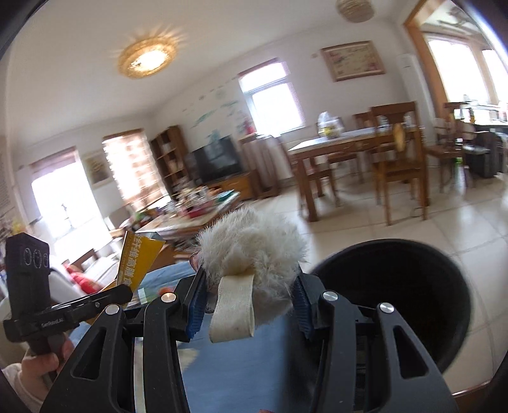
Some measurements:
[INFO] width across the white furry toy: 4.7 cm
[INFO] estimated depth of the wrapper: 18.9 cm
[INFO] the white furry toy camera range: 9.2 cm
